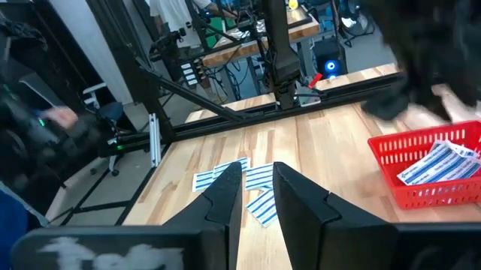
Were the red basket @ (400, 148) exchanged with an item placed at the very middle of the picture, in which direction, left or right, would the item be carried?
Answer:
right
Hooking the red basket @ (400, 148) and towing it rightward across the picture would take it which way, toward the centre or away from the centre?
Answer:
away from the centre
